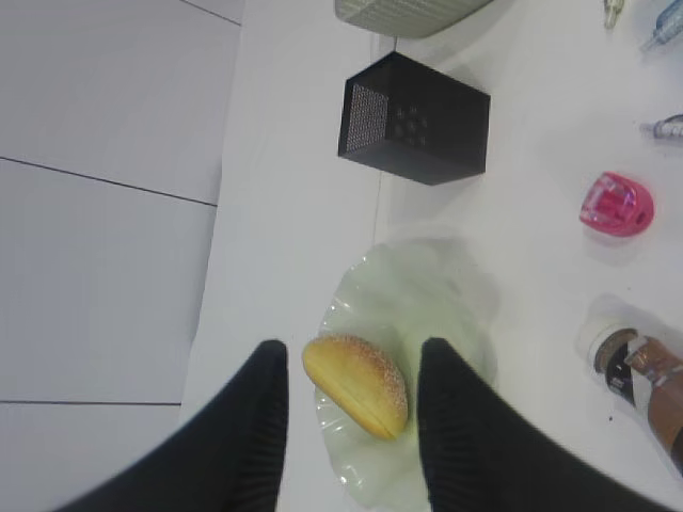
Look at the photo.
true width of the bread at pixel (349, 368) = 0.06m.
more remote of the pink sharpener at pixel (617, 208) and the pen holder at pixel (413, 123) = The pen holder.
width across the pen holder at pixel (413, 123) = 0.13m.
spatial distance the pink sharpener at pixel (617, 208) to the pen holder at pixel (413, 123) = 0.16m.
